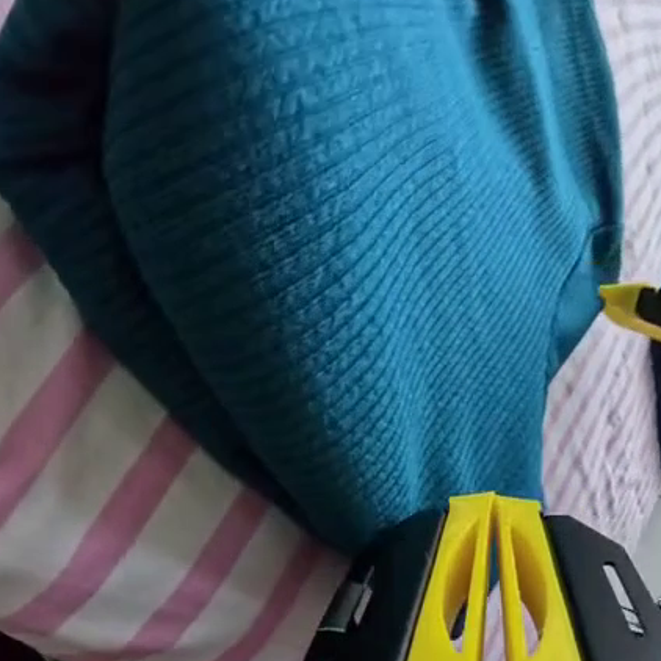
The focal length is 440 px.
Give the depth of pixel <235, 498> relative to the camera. About 118 mm
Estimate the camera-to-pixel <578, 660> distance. About 50 mm
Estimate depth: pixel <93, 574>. About 97 mm
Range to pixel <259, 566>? About 122 mm
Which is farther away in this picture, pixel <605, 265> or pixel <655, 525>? Pixel <655, 525>
